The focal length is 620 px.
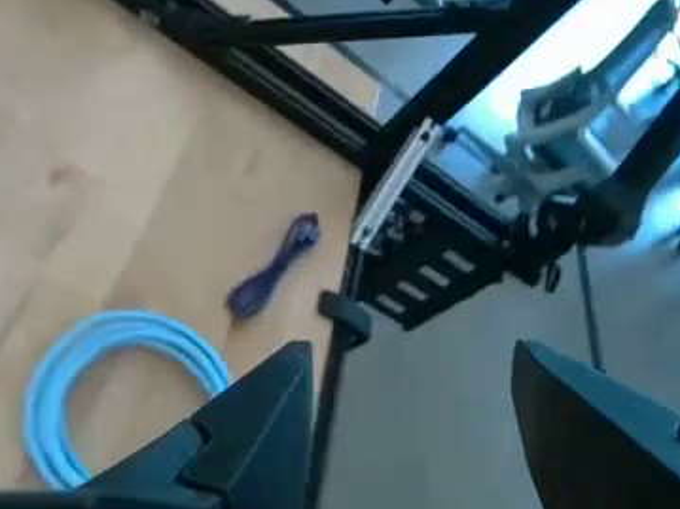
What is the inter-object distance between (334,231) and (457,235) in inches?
7.95

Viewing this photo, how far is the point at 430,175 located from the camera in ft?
2.526

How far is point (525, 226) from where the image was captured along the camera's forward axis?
79.5cm

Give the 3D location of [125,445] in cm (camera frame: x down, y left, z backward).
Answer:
(12.5, 14.0, -40.3)

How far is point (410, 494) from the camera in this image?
5.507 feet

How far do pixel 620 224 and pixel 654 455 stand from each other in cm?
72.5

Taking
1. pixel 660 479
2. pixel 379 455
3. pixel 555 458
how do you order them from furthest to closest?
pixel 379 455, pixel 555 458, pixel 660 479

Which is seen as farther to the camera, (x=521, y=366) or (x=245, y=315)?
(x=245, y=315)

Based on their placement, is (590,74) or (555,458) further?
(590,74)

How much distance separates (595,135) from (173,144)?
6.811 ft

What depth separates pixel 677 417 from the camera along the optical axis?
0.074 m

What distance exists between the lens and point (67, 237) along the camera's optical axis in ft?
1.482

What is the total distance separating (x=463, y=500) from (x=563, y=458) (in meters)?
1.865

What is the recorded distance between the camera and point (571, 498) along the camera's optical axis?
82mm

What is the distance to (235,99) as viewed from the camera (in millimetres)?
646

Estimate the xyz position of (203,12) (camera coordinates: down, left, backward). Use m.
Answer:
(-0.254, 0.143, -0.645)

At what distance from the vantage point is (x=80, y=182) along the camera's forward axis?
1.579ft
